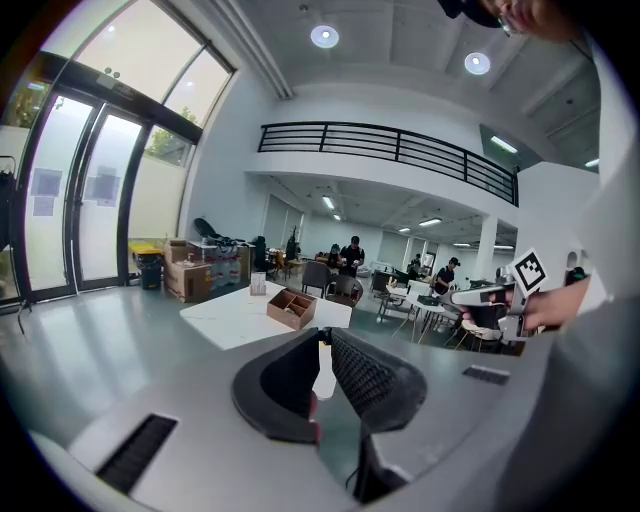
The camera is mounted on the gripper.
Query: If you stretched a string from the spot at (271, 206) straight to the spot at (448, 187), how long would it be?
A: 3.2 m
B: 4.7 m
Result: B
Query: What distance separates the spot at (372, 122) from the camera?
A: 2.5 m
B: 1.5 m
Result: A
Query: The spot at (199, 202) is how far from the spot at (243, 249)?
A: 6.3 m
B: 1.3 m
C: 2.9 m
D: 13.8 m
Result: B
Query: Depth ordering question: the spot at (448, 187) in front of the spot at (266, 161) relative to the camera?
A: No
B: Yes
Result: B
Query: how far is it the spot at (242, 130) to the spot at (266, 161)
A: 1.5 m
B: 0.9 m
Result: B
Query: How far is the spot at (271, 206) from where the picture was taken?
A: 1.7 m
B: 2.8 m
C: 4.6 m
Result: C
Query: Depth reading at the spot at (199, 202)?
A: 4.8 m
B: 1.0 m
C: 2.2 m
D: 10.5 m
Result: C
